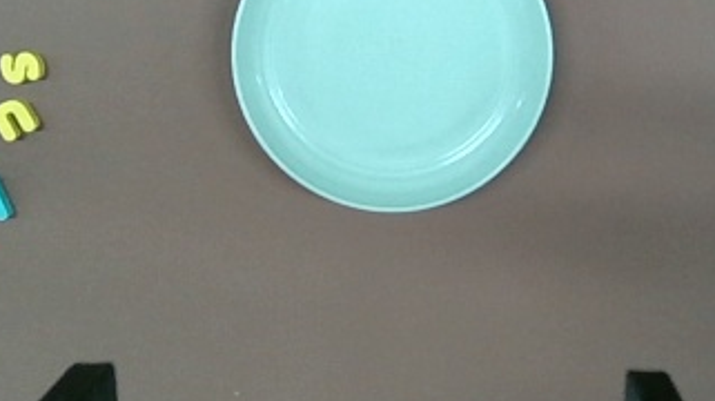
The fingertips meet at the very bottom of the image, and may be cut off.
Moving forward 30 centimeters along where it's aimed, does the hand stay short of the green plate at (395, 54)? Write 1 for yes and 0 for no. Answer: 1
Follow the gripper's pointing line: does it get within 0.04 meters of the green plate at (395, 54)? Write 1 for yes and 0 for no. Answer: 1
